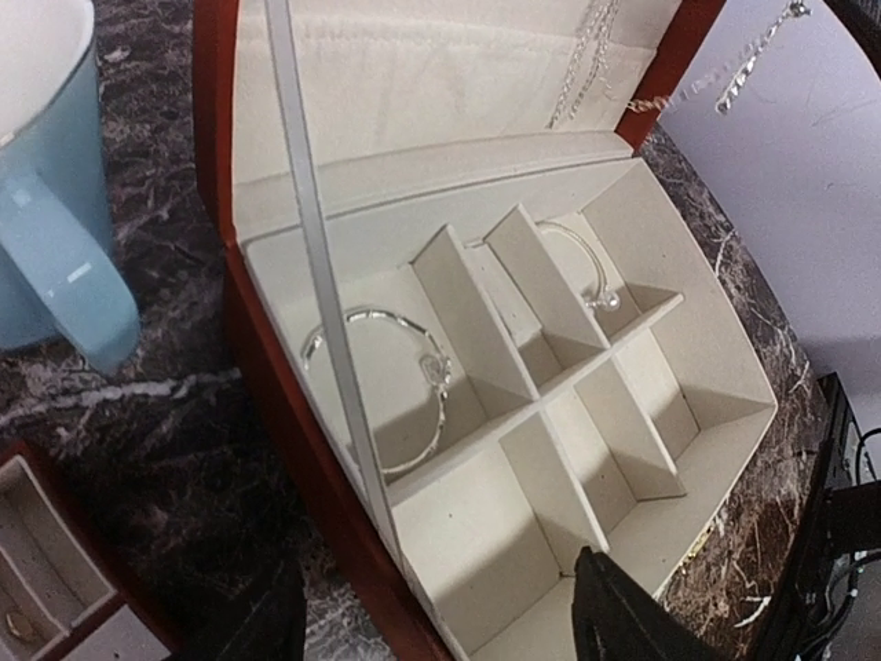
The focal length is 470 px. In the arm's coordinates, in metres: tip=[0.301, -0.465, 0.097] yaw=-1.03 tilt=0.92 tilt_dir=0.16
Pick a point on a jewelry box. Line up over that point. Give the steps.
Jewelry box: pixel (521, 368)
Spot straight below the gripper: (399, 573)
Gap right in the picture ≈ 0.056 m
Gap up in the picture ≈ 0.070 m
Picture right, in the arm's axes = (cos(yaw), sin(yaw)) = (cos(-1.03), sin(-1.03)) = (0.515, -0.857)
Picture up, in the arm's axes = (-sin(yaw), cos(yaw)) = (0.857, 0.515)
Move = gap right * picture right + gap up * picture up = 0.056 * (0.515, -0.857) + 0.070 * (0.857, 0.515) = (0.089, -0.012) m
Goal = tip + move = (0.301, -0.465) + (0.089, -0.012) = (0.390, -0.477) m
Length of the move = sqrt(0.089^2 + (-0.012)^2) = 0.090 m
Lined up already (within 0.02 m)? 0.090 >= 0.02, so no
